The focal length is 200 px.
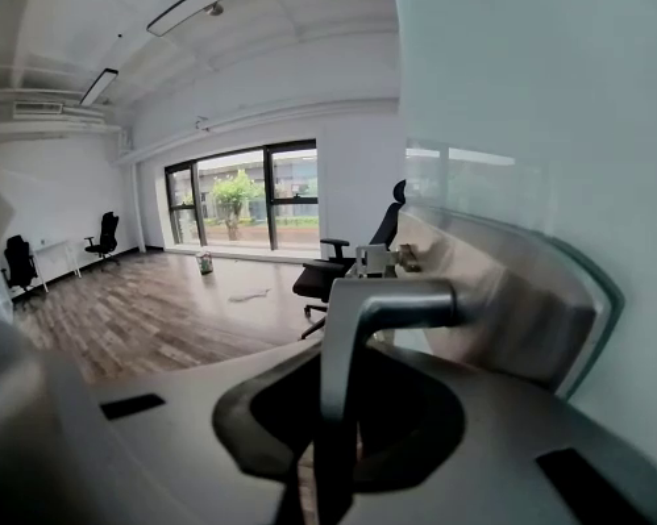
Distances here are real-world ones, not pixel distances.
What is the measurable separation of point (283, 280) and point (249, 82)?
9.361ft

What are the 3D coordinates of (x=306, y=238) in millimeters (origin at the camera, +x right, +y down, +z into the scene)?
(-366, -383, 3193)

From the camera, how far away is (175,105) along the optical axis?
2426 millimetres

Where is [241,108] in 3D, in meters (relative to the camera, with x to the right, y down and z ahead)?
(-1.280, -2.167, 2.230)

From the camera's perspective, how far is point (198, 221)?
11.769 feet

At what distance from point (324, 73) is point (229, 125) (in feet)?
4.772

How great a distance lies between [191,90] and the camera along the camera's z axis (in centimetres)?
226.7

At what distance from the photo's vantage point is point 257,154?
112.89 inches

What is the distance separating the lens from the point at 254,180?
306.7 centimetres

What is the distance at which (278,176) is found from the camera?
2.934 meters

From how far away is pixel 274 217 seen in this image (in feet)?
10.577

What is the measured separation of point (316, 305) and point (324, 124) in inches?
86.99

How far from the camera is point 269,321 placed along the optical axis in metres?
1.715

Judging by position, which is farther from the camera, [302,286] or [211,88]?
[211,88]

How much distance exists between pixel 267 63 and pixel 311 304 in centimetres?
319.9

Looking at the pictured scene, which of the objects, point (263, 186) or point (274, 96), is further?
point (263, 186)

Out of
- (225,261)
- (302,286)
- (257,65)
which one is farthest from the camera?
(225,261)

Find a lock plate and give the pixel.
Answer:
[519,311]
